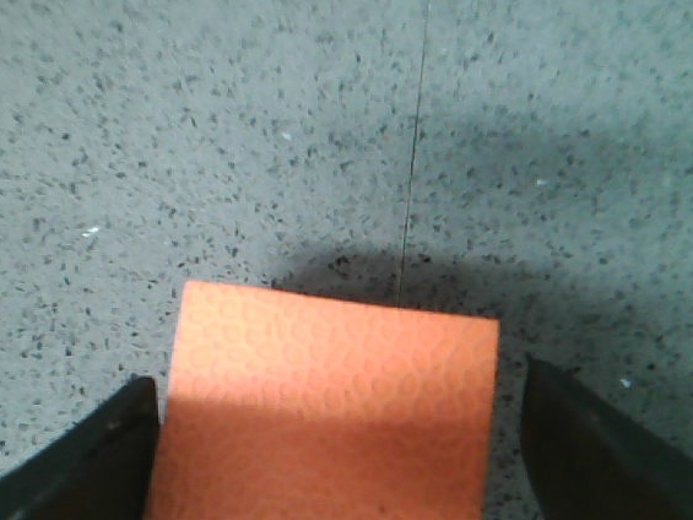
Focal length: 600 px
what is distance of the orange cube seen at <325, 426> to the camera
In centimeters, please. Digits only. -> 11.0
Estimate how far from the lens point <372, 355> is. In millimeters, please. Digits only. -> 113
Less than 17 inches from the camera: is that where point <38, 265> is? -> Yes.
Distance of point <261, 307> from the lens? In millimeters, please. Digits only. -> 116
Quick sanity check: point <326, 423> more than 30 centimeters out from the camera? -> No.
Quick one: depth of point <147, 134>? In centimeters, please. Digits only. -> 18.8
